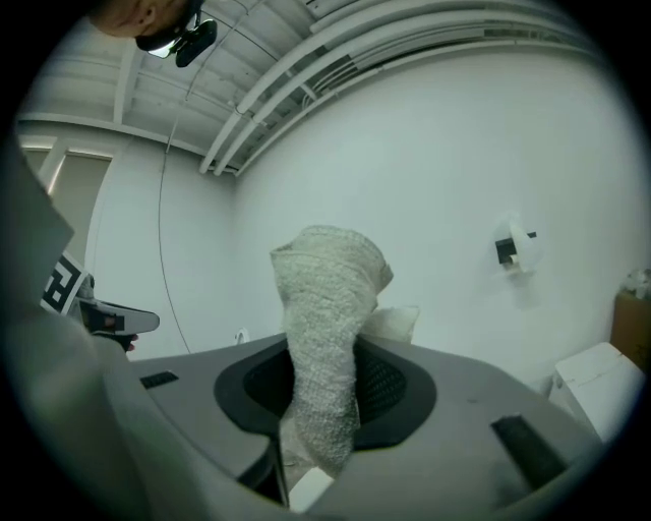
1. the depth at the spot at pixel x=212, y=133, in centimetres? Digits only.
134.3
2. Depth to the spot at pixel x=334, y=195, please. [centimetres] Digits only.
100.0
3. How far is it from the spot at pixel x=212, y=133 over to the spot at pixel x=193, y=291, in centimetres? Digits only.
190.1
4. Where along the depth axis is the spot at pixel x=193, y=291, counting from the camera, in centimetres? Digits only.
133.2
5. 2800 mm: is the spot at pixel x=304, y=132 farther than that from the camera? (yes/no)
No
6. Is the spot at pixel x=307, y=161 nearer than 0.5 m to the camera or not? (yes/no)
No
